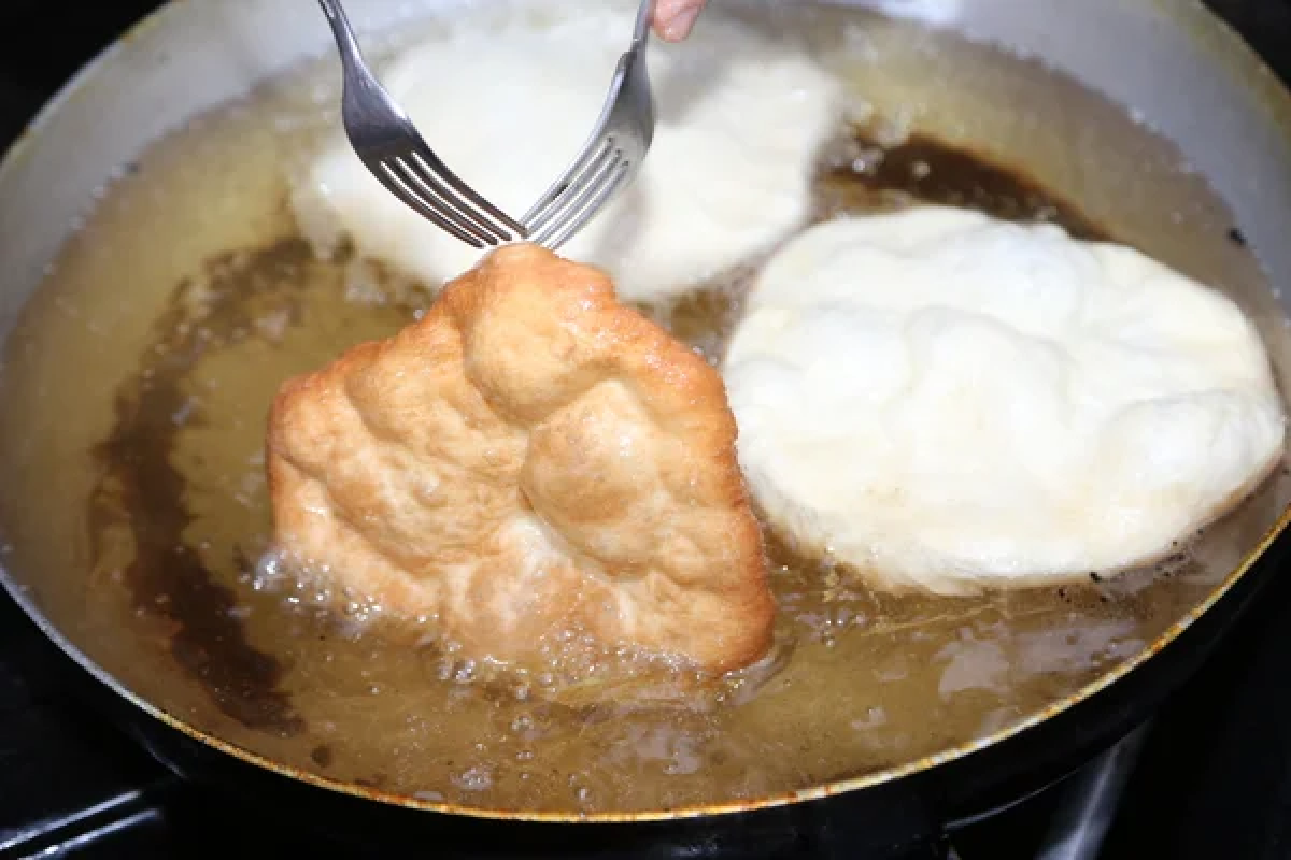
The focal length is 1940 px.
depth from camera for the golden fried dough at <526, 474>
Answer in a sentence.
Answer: The golden fried dough at <526, 474> sits 0.529m from the camera.
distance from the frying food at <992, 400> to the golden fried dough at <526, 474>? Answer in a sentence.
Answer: The distance of the frying food at <992, 400> from the golden fried dough at <526, 474> is about 0.140m.
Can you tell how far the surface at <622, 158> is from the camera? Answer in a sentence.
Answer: From where the picture was taken, the surface at <622, 158> is about 0.585m away.
